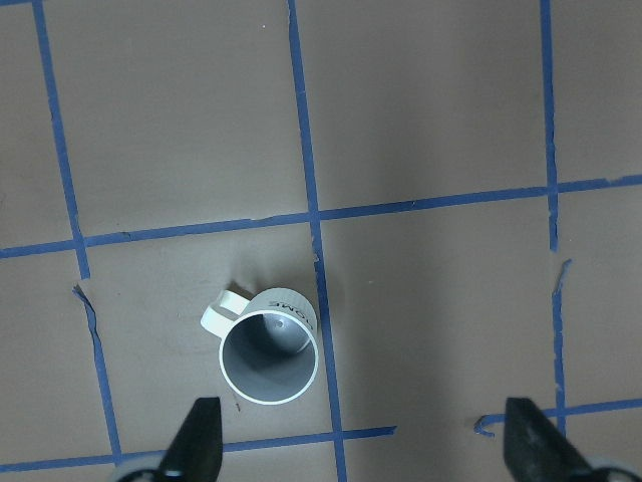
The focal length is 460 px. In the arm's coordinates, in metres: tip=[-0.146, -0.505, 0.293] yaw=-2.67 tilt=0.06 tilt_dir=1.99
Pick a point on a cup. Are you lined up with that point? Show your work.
Cup: pixel (268, 350)
Spot straight below the gripper: (337, 251)
Error right in the image ≈ -0.068 m
Error up in the image ≈ -0.096 m
Image right, in the arm's axes = (cos(yaw), sin(yaw)) = (cos(-2.67), sin(-2.67)) = (-0.891, -0.454)
Image up, in the arm's axes = (-sin(yaw), cos(yaw)) = (0.454, -0.891)
Move = error right × image right + error up × image up = -0.068 × (-0.891, -0.454) + (-0.096) × (0.454, -0.891) = (0.017, 0.116) m
Target = tip + move = (-0.146, -0.505) + (0.017, 0.116) = (-0.129, -0.389) m
Length of the move = √(0.017² + 0.116²) = 0.117 m
Lined up (within 0.02 m)? 0.117 ≥ 0.02, so no
